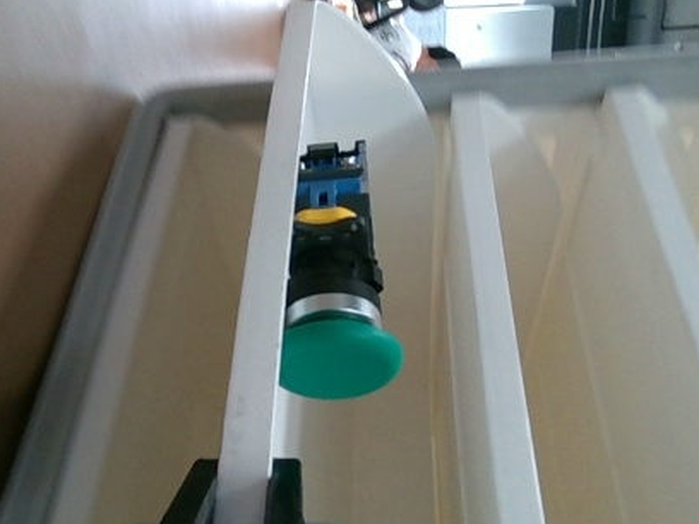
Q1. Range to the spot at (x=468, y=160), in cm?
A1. 27.3 centimetres.

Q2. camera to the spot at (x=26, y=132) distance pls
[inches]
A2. Estimated at 8.4 inches.

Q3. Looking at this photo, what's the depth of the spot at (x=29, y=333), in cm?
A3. Approximately 21.6 centimetres.

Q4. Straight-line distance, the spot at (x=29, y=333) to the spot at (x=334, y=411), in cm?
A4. Close to 15.5 centimetres.

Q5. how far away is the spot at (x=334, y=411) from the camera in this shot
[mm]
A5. 324 millimetres, roughly.

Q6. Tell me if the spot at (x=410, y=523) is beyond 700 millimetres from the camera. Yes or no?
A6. no

